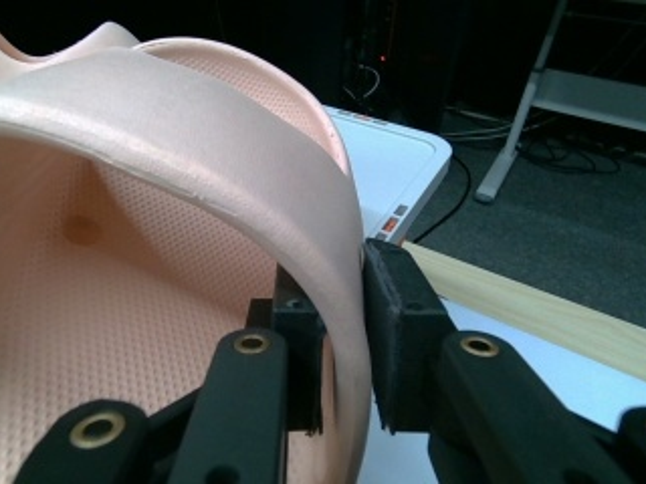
Query: What's the distance to pixel (396, 164) from the camera position?
Result: about 25.8 cm
Query: Which one is more in the foreground, the tabletop at (576, 323) or pixel (91, 67)?
Result: pixel (91, 67)
Query: Camera-to-pixel (620, 281) range?
Result: about 142.5 cm
Query: Is pixel (249, 273) nearer the camera than pixel (89, 347) is? Answer yes or no.
Result: no
Query: Let me know the depth of pixel (346, 303).
Result: about 7.7 cm
Query: What's the distance from my viewpoint to pixel (580, 214)?
Result: about 166.9 cm
Query: I need the actual distance from pixel (89, 347) to pixel (91, 67), not the on-screen one.
Result: about 9.3 cm
Query: The tabletop at (576, 323) and pixel (396, 164): distance?
Result: about 28.7 cm
